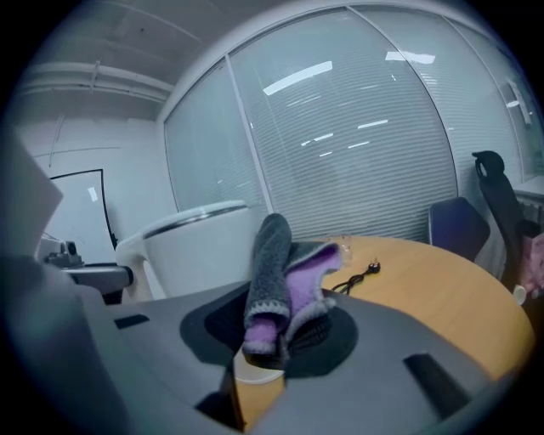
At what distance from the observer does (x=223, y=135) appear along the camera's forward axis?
800mm

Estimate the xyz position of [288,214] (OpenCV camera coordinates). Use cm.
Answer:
(8.7, -1.3, 73.1)

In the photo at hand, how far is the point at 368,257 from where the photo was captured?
36.5cm

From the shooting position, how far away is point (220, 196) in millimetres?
915

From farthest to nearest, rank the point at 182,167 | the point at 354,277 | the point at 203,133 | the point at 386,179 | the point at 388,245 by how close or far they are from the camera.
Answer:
the point at 182,167 > the point at 203,133 > the point at 386,179 > the point at 388,245 > the point at 354,277

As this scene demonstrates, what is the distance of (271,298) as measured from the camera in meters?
0.065

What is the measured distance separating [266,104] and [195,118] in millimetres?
750

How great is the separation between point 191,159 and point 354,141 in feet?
4.046

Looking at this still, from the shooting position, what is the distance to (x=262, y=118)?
2.178 ft

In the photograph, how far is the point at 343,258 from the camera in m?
0.362

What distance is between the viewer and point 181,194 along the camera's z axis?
45.21 inches

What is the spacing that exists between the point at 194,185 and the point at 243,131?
658 millimetres

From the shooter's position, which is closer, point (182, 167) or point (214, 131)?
point (214, 131)

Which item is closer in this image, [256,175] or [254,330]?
[254,330]

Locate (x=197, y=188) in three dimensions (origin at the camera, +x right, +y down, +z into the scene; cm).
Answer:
(-66.2, -25.1, 101.4)

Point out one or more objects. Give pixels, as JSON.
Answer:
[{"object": "cloth", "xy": [284, 272]}]

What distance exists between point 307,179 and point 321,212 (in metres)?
0.190

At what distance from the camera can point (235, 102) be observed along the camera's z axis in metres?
0.704
